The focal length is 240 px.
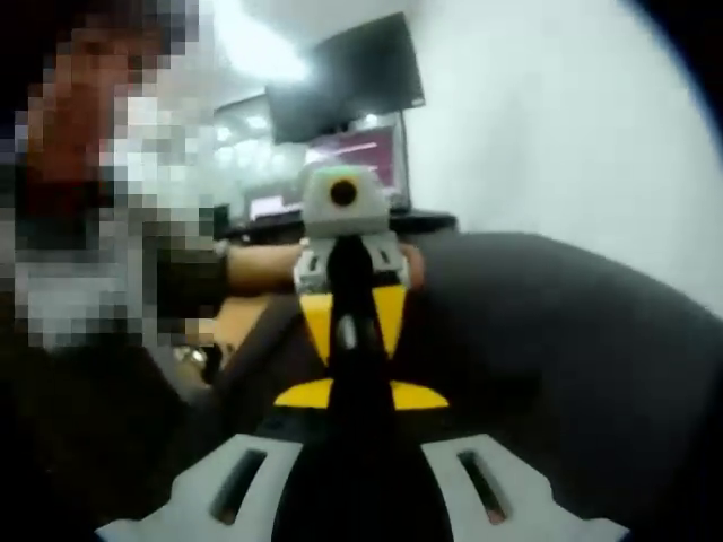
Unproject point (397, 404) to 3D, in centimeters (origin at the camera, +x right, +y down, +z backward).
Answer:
(1.3, 5.2, -8.3)

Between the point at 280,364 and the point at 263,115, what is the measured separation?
2963 mm

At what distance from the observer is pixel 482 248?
46.4cm

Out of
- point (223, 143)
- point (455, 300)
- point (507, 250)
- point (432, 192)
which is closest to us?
point (455, 300)

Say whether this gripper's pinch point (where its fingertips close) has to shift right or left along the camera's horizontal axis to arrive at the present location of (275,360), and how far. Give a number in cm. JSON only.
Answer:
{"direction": "left", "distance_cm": 7.8}

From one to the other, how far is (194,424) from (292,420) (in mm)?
88

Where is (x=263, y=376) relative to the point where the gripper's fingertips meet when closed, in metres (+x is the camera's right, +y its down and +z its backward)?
(-0.080, 0.017, -0.018)

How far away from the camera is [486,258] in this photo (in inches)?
15.48

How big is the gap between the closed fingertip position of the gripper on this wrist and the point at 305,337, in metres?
0.091

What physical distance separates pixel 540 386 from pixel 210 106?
349.1 cm

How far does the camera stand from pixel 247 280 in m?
0.298

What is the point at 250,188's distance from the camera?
2.392m

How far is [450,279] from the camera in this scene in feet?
1.000

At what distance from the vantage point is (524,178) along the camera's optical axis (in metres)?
0.646

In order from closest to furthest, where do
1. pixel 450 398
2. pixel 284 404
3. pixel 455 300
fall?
pixel 284 404, pixel 450 398, pixel 455 300

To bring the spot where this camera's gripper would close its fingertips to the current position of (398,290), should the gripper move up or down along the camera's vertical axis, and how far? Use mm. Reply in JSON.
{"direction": "up", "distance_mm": 43}

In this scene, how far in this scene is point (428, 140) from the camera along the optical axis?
1512 millimetres

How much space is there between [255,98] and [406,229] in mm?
2494

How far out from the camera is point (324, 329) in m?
0.133

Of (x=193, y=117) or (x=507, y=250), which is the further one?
(x=193, y=117)

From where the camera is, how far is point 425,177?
1.768 m

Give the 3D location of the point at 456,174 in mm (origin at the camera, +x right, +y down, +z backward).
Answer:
(534, -556, -1200)

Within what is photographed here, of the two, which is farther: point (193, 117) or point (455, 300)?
point (193, 117)

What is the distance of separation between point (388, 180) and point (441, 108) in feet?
3.131

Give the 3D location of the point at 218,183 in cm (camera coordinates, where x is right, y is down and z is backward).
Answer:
(-169.0, -104.6, -229.7)

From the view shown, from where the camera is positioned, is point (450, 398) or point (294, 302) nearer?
point (450, 398)

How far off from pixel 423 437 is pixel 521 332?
0.153 meters
